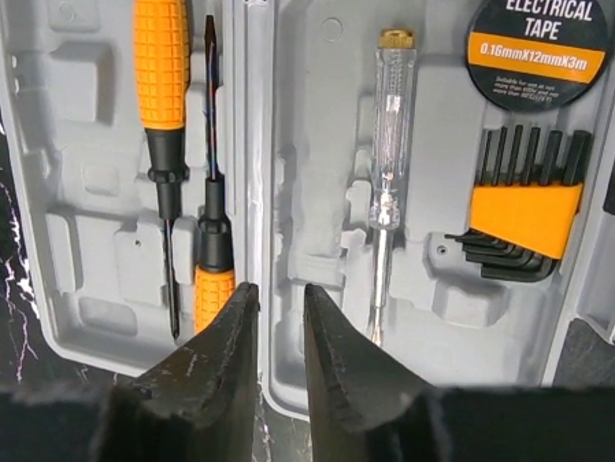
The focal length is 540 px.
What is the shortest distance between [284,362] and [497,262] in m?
0.109

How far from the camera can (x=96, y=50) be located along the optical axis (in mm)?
230

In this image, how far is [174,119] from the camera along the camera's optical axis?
0.726 ft

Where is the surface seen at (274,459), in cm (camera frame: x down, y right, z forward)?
(13.0, -1.9, 30.3)

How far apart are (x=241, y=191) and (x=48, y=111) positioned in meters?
0.108

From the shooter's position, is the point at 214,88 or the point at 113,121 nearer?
the point at 214,88

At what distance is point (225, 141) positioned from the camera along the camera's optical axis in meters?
0.216

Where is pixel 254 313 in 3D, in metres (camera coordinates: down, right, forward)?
(0.019, -0.012, 0.122)

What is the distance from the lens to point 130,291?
26.5 centimetres

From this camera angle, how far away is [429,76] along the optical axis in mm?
190

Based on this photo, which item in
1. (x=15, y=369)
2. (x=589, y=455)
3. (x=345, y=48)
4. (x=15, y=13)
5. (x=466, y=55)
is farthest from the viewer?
(x=15, y=369)

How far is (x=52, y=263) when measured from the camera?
274mm

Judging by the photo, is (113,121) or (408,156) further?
(113,121)

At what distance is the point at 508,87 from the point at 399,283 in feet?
0.283

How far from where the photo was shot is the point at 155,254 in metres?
0.251

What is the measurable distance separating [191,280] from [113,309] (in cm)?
6.3

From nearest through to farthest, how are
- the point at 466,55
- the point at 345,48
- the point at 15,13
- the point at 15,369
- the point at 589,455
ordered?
the point at 589,455 → the point at 466,55 → the point at 345,48 → the point at 15,13 → the point at 15,369

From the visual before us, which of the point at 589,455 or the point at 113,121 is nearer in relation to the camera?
the point at 589,455

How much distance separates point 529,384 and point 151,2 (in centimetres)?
21.5

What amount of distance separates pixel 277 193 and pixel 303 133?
0.027 metres

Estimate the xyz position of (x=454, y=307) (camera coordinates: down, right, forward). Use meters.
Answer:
(0.030, 0.058, 0.215)

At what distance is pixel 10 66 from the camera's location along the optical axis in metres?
0.234

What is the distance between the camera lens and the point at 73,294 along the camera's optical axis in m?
0.284
